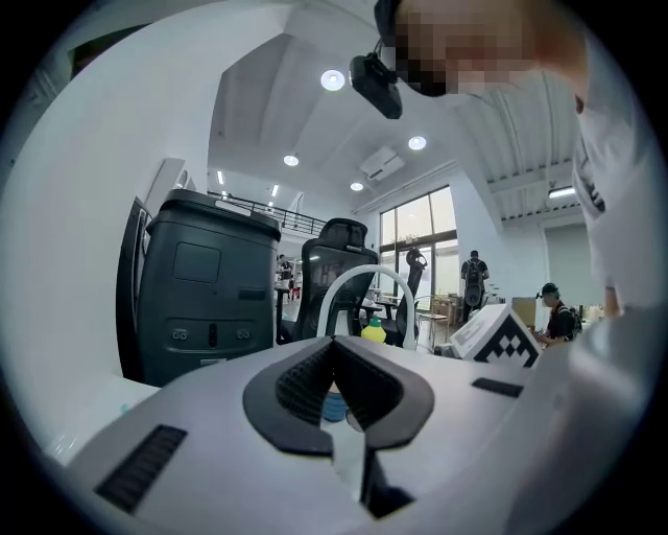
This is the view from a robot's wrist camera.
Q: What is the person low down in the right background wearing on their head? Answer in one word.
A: Cap
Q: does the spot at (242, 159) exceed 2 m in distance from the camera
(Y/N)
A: Y.
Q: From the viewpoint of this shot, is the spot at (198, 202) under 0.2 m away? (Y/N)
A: N.
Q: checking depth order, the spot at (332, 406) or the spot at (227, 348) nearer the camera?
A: The spot at (332, 406).
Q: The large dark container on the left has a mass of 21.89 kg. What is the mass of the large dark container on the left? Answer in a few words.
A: 21.89 kg
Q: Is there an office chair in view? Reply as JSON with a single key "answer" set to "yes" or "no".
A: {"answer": "yes"}
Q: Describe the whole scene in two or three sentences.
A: A fisheye view looks past a dark gripper into a bright, high-ceilinged indoor space with white walls and tall windows. A large dark container and black chairs stand ahead, along with a white arched object and a white box with a black checkered pattern. A person with a blurred face leans in at the upper right, and other people are in the background.
